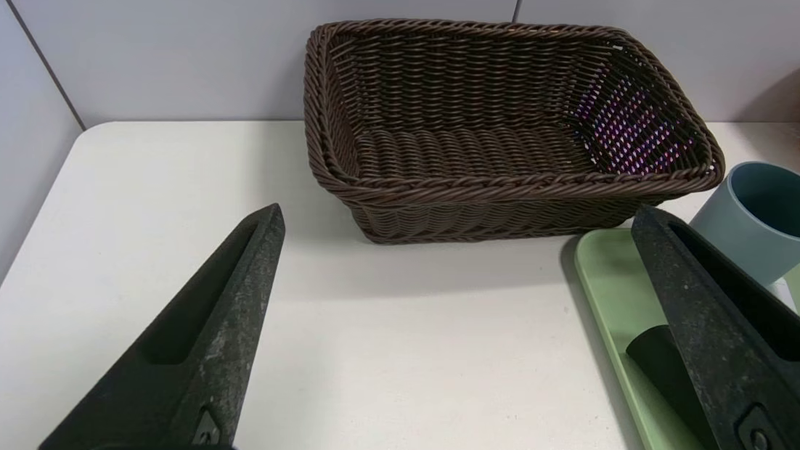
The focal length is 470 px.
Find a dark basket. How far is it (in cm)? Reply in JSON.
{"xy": [492, 125], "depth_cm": 47.1}
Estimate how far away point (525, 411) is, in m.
0.306
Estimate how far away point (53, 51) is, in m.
0.386
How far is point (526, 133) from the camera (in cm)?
47.0
